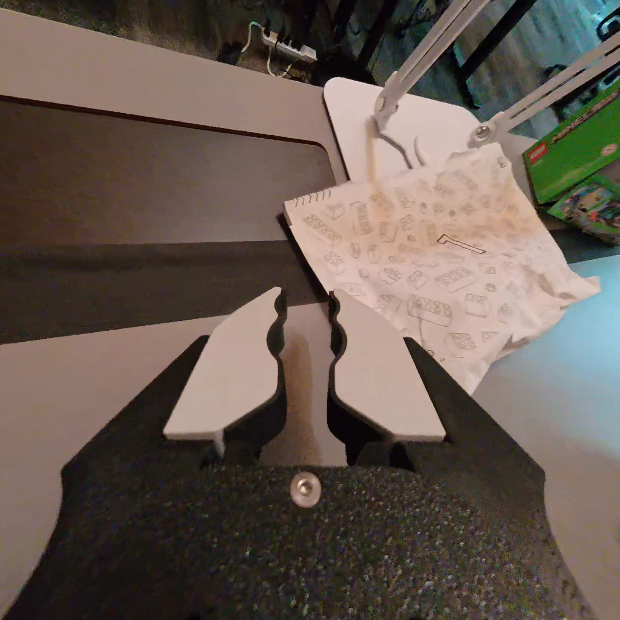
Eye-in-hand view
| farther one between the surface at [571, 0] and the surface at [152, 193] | surface at [571, 0] |
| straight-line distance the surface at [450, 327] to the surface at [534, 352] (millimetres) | 155 |
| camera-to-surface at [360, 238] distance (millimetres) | 204 |
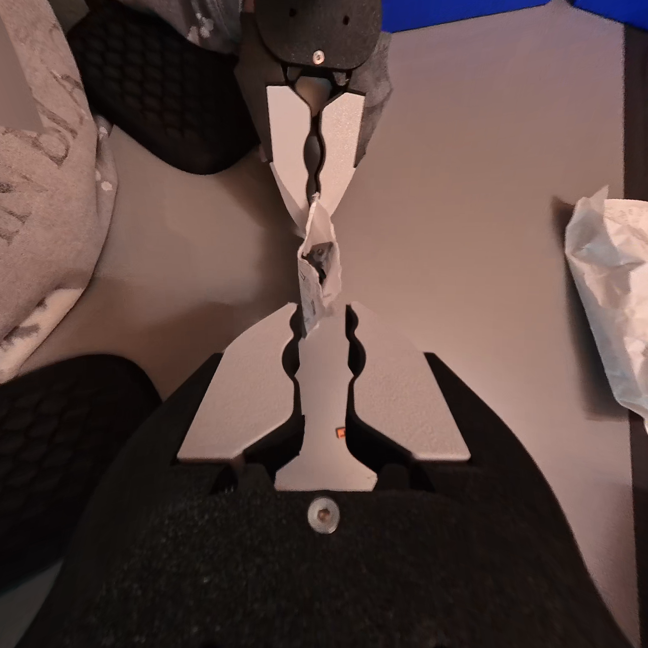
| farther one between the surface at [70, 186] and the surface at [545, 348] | surface at [545, 348] |
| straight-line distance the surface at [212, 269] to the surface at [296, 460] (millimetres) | 180 |
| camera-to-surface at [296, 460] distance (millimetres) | 229 |
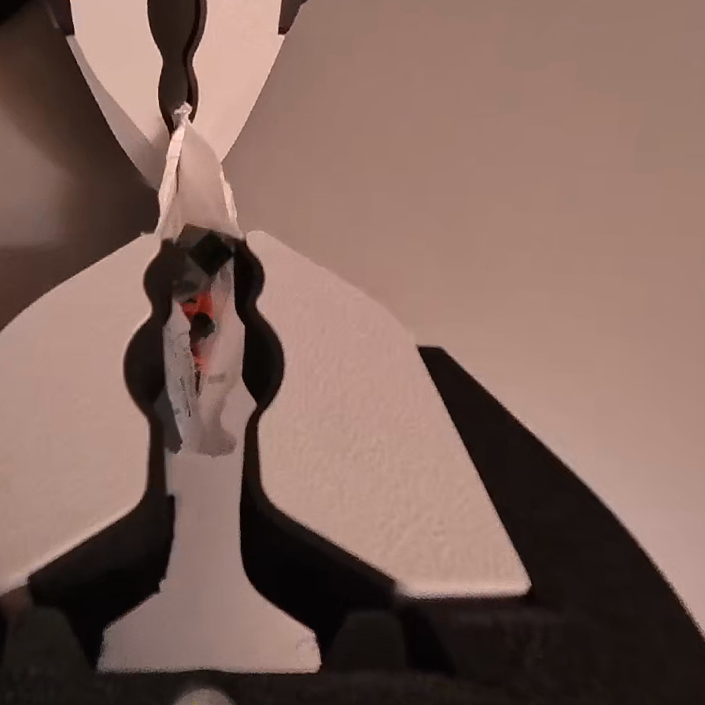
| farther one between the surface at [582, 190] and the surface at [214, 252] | surface at [582, 190] |
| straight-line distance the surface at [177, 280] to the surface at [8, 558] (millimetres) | 104 |
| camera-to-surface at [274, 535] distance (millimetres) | 72 |
